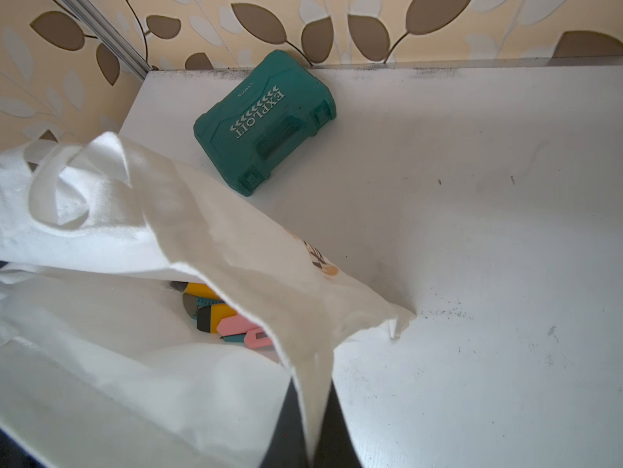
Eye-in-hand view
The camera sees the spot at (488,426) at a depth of 0.33 meters.
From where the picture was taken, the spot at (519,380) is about 0.33 meters away.
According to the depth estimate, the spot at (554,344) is 0.33 meters from the camera.
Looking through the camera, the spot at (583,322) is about 0.33 meters away.
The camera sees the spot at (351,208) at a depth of 0.45 meters.
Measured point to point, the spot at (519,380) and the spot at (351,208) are 0.30 meters apart.
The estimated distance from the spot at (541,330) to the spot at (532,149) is 0.25 meters.
